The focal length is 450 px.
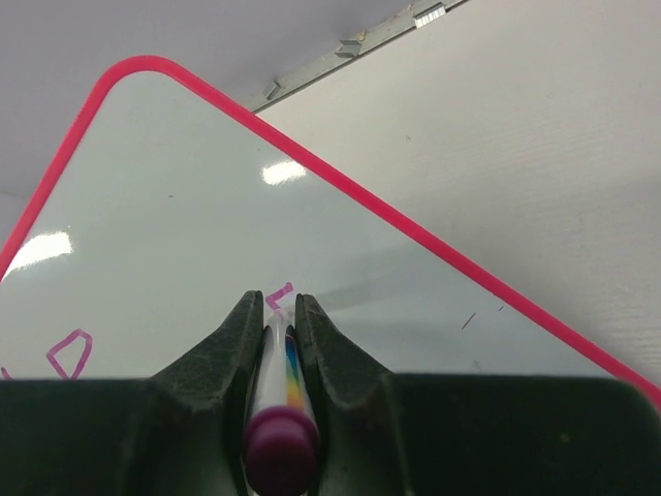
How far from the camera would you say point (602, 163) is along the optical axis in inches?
9.86

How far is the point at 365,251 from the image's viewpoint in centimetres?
17.0

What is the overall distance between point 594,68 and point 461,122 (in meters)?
0.077

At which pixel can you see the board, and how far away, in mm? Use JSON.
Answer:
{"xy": [194, 227], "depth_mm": 172}

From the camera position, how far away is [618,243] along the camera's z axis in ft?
0.777

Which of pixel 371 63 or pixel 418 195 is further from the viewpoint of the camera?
pixel 371 63

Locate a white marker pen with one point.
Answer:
(277, 382)

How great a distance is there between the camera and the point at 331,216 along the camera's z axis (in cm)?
16.8

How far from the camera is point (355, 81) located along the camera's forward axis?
380 mm

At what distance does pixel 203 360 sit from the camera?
3.39 inches

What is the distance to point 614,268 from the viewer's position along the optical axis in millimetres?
235

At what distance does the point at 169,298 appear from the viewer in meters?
0.176

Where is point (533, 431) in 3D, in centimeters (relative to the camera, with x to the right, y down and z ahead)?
(1.4, 1.3, 3.2)

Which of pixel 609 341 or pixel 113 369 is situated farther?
pixel 609 341

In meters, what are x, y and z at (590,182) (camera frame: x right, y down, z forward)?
(0.138, -0.035, 0.252)

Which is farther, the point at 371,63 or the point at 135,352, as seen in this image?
the point at 371,63

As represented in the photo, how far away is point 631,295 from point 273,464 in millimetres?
223

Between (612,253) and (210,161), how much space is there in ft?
0.663

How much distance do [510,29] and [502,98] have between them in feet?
0.165

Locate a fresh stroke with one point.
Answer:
[288,287]
